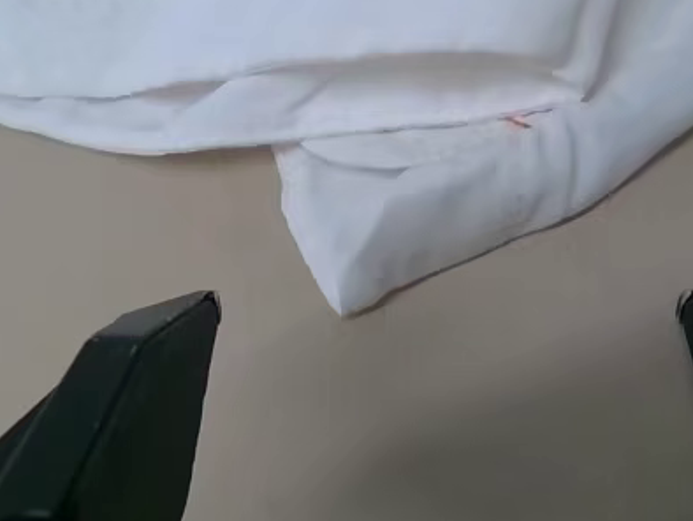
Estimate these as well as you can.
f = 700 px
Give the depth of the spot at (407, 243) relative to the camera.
The spot at (407, 243) sits about 12 cm away.

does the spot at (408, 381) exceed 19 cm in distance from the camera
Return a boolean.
False

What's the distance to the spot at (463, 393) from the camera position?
11 cm, roughly.

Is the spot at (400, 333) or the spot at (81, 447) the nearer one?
The spot at (81, 447), I think.

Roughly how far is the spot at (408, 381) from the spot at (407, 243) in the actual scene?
About 2 cm.

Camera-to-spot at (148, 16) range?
17 cm from the camera.

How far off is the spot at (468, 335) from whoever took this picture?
Somewhere near 11 cm.

